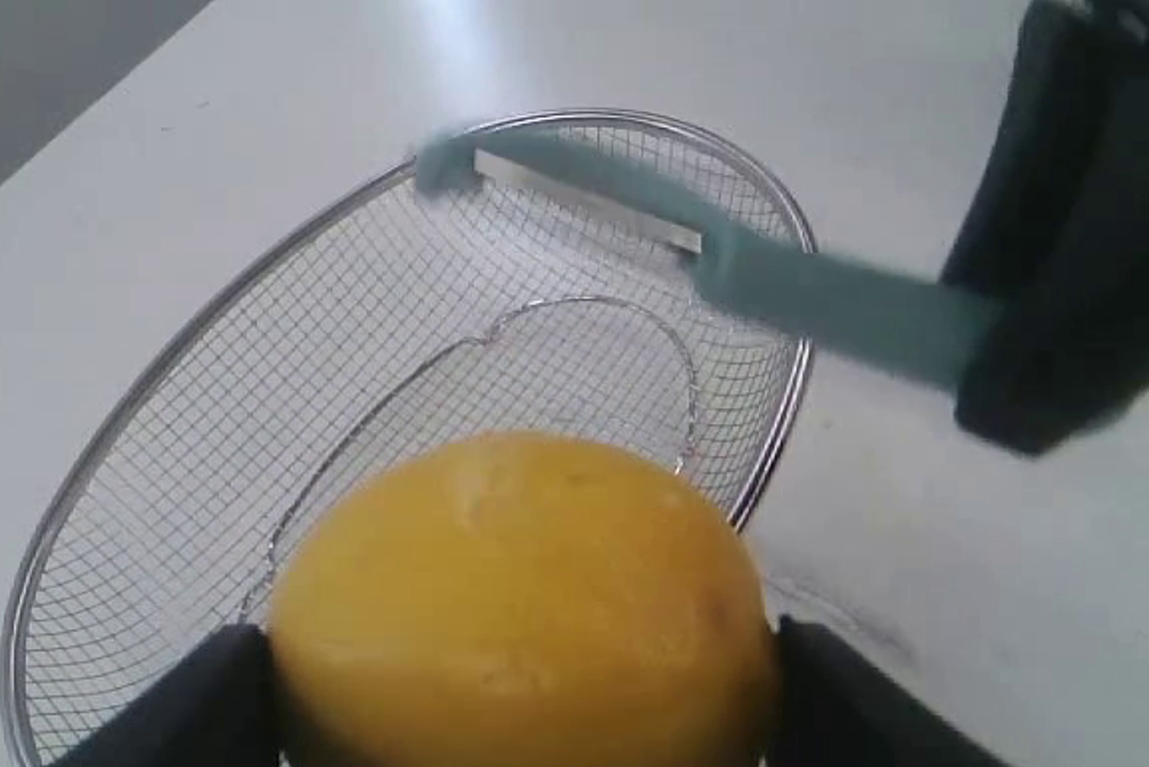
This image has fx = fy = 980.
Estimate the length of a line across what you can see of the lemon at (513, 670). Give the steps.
Physical size ≈ 5.7 cm
Edges: (270, 609), (768, 734)
Size in the image = √((768 - 270)² + (734 - 609)²) = 513 px
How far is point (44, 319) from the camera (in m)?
0.508
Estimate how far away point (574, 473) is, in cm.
11.0
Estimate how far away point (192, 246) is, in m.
0.512
